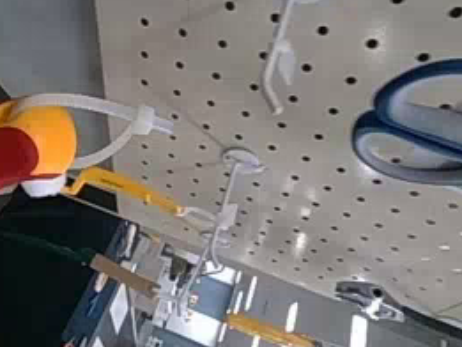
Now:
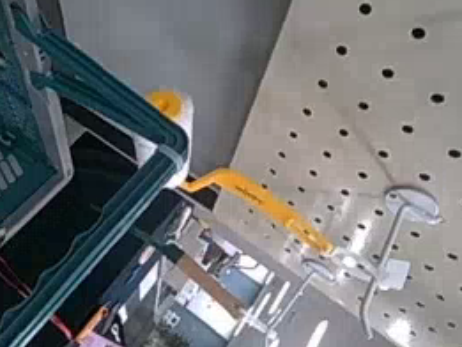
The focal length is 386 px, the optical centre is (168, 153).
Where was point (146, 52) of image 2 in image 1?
[20, 86]
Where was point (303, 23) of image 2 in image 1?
[111, 40]
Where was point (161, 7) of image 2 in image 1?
[18, 47]
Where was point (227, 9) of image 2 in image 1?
[66, 39]
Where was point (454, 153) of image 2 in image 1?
[244, 113]
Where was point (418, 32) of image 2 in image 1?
[181, 32]
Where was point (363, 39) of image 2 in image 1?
[153, 44]
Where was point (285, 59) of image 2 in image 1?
[112, 69]
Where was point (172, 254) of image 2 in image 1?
[86, 257]
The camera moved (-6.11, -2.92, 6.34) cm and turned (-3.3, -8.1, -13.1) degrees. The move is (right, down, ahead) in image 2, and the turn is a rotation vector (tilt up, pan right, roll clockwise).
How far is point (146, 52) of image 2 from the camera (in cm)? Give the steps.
Same point in image 1: (20, 86)
Lens distortion: small
Without the rotation = (20, 86) rotated by (3.3, 8.1, 13.1) degrees = (98, 41)
Shift in x = 98 - 146 = -48 px
Pixels from centre = 98 - 168 = -70 px
Depth = (focal length * move right - pixels from centre * move ahead) / shift = (386 * (-6.11) - (-70) * 6.34) / (-48) = (-2358.46 - (-443.8)) / (-48) = -1914.66 / (-48) = 39.9 cm
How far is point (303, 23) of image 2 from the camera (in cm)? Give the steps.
Same point in image 1: (111, 40)
Lens distortion: small
Without the rotation = (111, 40) rotated by (3.3, 8.1, 13.1) degrees = (195, 12)
Shift in x = 195 - 303 = -108 px
Pixels from centre = 195 - 168 = 27 px
Depth = (focal length * move right - pixels from centre * move ahead) / shift = (386 * (-6.11) - 27 * 6.34) / (-108) = (-2358.46 - 171.18) / (-108) = -2529.64 / (-108) = 23.4 cm
